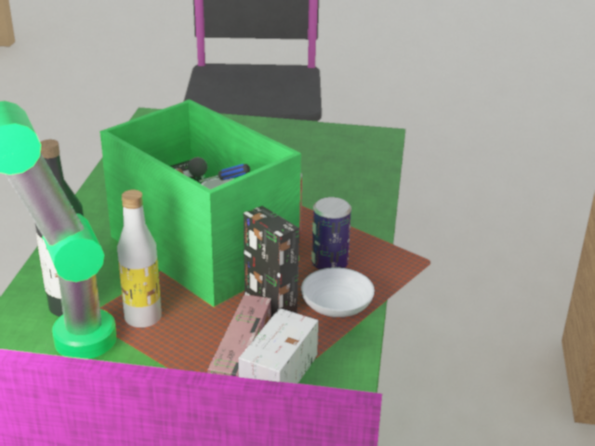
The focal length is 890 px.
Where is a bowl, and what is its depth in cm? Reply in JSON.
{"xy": [337, 292], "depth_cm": 153.5}
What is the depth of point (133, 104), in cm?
389.5
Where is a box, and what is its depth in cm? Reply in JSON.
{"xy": [282, 349], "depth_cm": 129.7}
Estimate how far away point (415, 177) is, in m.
3.374
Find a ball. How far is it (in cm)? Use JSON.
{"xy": [197, 166], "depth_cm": 159.1}
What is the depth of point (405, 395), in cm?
235.9
